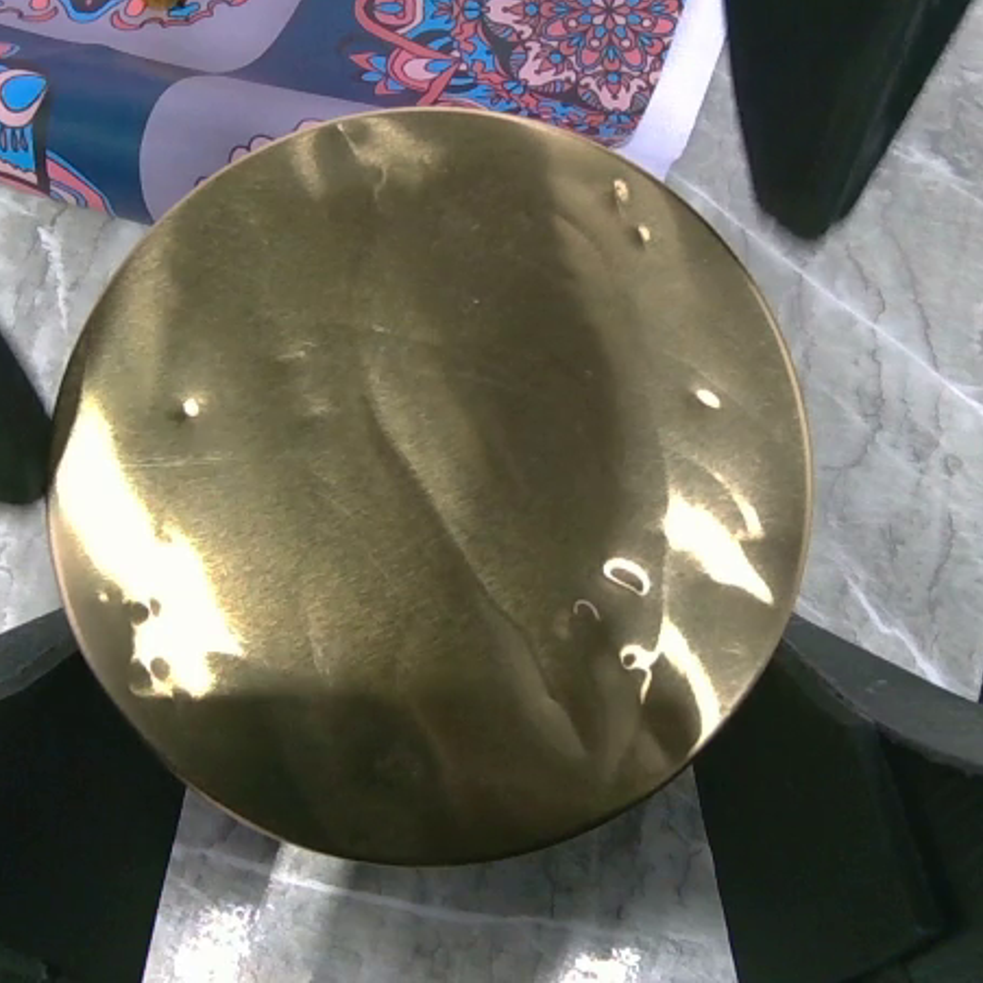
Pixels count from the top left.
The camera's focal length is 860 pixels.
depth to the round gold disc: 0.086 m
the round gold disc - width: 0.078 m
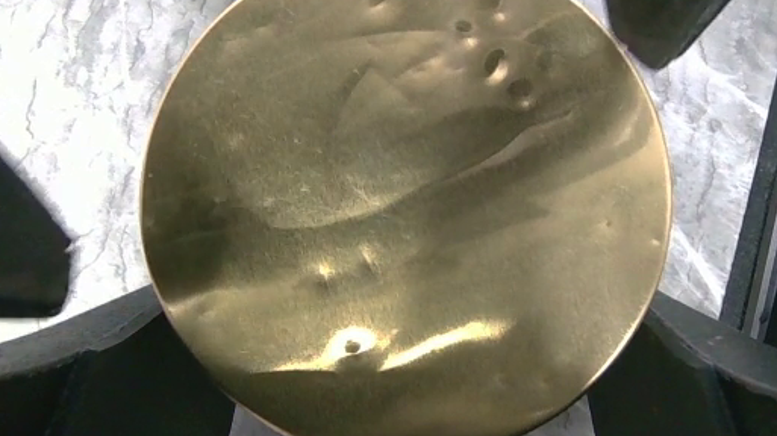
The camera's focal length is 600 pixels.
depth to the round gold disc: 0.088 m
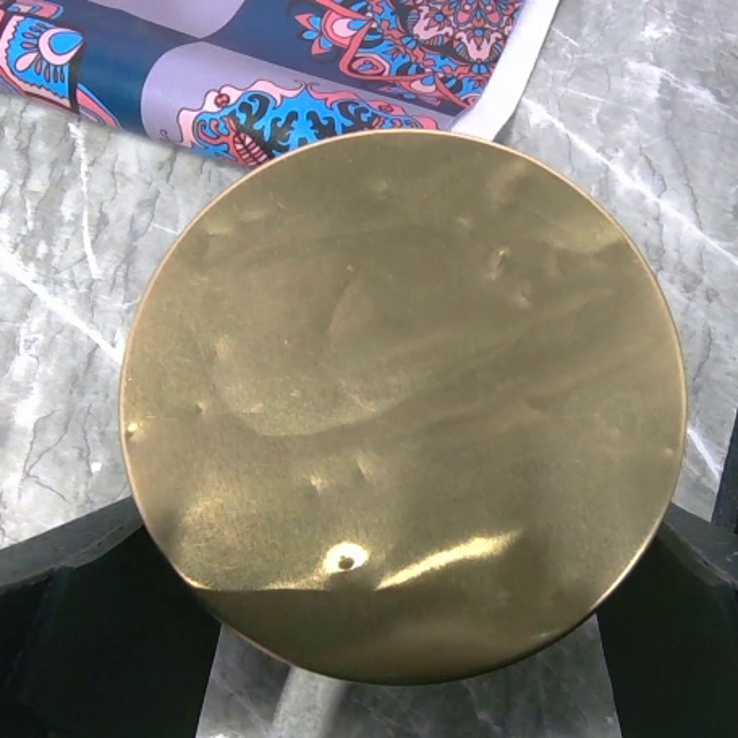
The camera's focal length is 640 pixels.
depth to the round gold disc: 0.087 m
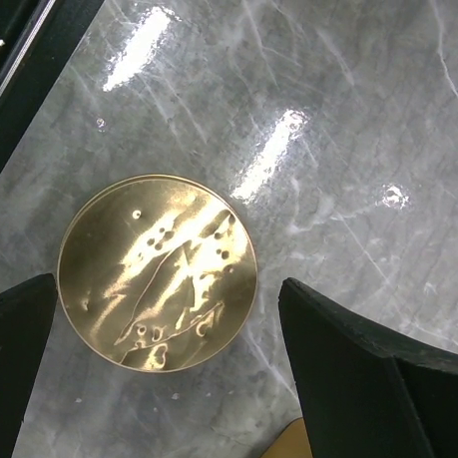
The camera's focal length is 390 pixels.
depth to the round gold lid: 0.161 m
